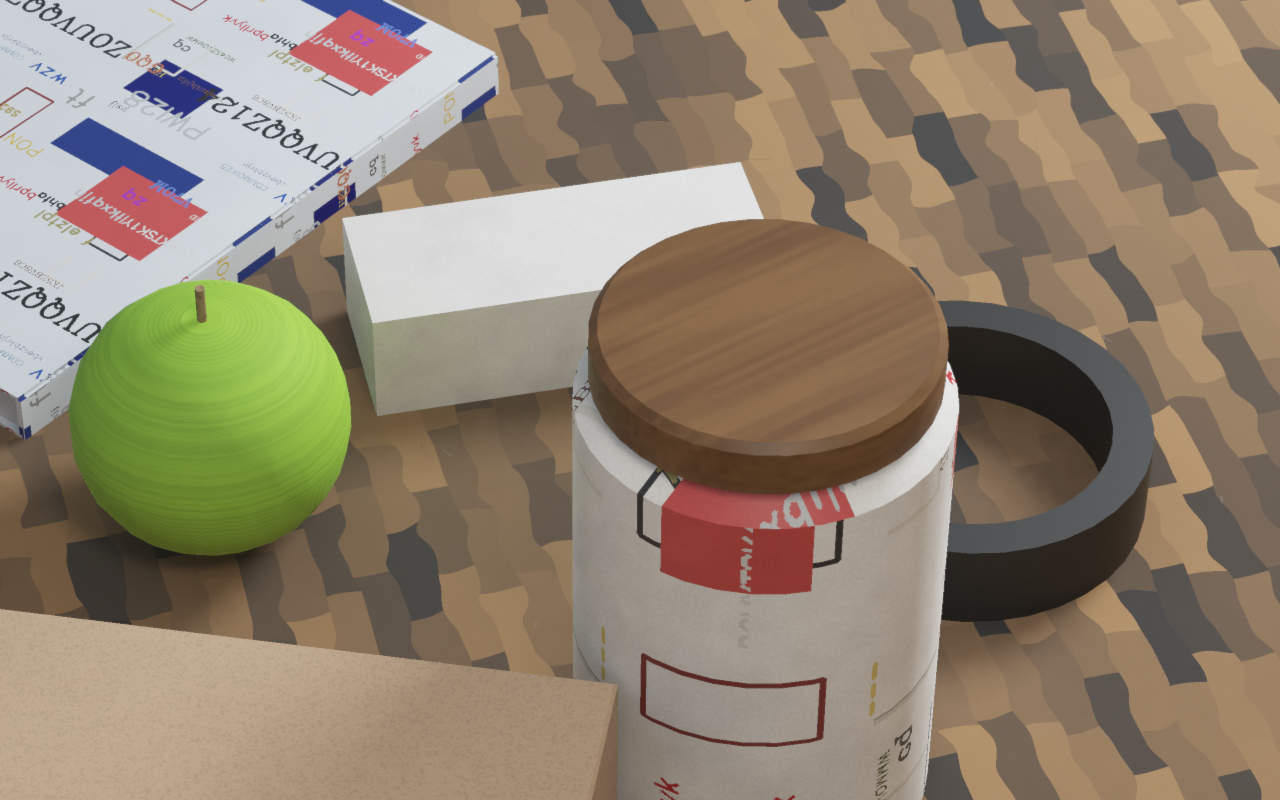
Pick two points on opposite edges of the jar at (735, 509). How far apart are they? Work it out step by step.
True span: about 8.3 cm
Opposite edges: (573, 509), (949, 509)
Span in the image = 949 - 573 = 376 px
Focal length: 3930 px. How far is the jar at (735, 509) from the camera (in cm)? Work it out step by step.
Depth = focal length * true span / span in the image = 3930 * 8.3 / 376 = 86.8 cm
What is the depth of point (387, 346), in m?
1.030
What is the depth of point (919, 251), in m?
1.099
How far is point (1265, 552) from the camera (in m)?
1.010
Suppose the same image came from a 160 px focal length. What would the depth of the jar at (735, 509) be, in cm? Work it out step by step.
Depth = focal length * true span / span in the image = 160 * 8.3 / 376 = 3.5 cm
